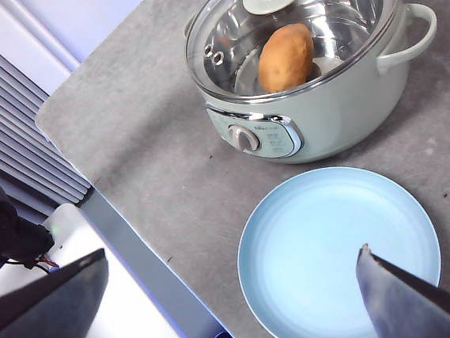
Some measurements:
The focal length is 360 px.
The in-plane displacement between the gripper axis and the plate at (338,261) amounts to 11 cm to the right and 14 cm down.
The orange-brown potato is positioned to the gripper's right.
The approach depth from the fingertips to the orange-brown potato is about 32 cm.
